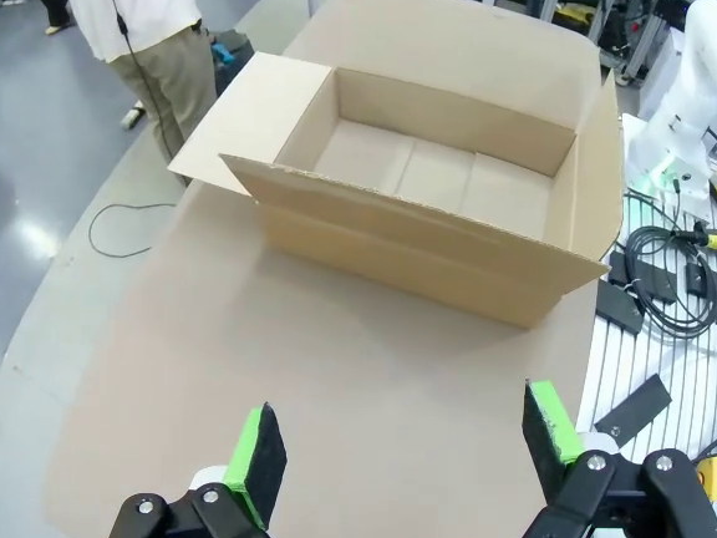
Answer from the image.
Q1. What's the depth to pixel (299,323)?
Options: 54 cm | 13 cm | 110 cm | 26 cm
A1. 54 cm

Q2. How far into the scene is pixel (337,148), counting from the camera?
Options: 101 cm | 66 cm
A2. 66 cm

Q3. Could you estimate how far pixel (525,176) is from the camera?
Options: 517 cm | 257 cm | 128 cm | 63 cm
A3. 63 cm

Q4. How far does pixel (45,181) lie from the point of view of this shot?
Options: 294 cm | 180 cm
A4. 180 cm

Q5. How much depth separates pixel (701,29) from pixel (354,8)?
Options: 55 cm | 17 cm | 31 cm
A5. 31 cm

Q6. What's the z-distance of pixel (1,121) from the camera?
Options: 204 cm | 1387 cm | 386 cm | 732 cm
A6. 204 cm

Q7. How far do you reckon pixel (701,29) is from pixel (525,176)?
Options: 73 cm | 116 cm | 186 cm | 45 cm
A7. 45 cm

